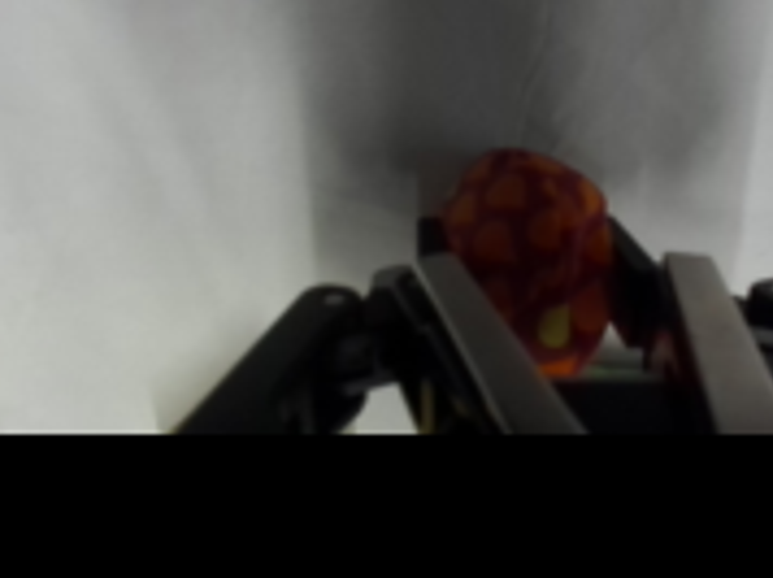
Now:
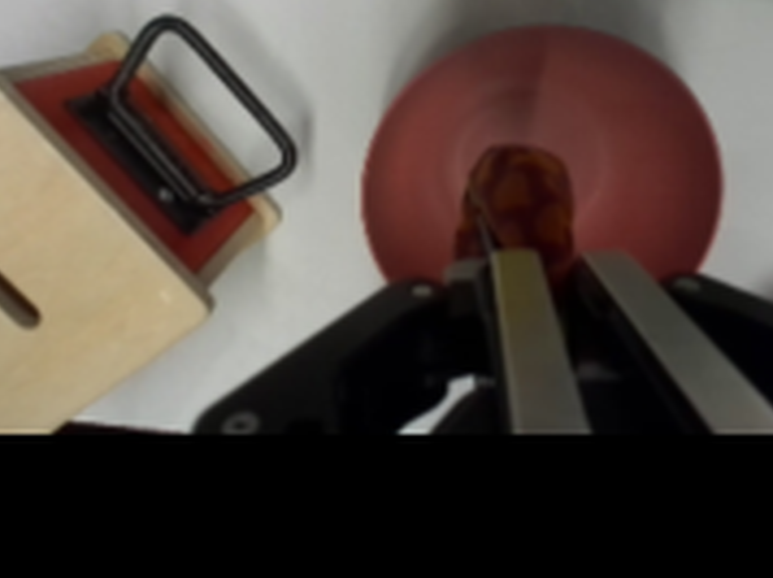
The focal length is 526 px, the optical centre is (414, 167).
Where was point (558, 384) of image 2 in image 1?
on the gripper
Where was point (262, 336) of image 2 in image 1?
out of view
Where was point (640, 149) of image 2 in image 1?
out of view
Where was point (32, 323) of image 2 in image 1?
out of view
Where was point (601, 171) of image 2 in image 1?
out of view
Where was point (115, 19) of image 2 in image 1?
out of view
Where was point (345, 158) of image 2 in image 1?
out of view
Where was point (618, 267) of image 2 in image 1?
on the gripper
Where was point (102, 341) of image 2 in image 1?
out of view
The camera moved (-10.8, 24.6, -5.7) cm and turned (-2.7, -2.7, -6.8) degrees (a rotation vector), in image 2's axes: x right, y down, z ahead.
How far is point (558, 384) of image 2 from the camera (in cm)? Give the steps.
Match in image 1: it moves with the camera, so can't triangulate
Depth ≈ 7.8 cm
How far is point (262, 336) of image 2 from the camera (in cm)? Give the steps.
Match in image 1: out of view, so can't triangulate
Depth ≈ 36.6 cm
